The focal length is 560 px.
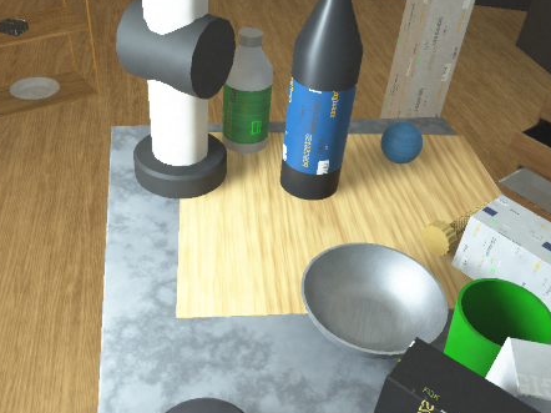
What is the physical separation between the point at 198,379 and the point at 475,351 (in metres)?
0.234

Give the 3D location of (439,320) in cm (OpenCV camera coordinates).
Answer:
(15.3, 10.6, 52.1)

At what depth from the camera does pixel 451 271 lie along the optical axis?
2.048 feet

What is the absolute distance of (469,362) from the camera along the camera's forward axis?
1.447 ft

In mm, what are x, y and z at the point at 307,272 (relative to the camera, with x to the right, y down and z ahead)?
(31, 64, 546)

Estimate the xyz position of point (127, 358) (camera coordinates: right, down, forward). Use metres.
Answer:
(-0.132, 0.136, 0.505)

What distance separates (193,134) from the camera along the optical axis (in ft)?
2.156

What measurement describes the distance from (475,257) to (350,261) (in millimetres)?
137

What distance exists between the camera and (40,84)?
241.3cm

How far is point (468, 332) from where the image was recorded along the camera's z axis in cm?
42.8

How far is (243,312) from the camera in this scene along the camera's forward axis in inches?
21.87

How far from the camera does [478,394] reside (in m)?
0.282

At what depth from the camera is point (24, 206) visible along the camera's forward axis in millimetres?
1832

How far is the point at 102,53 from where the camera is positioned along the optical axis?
2.736 meters
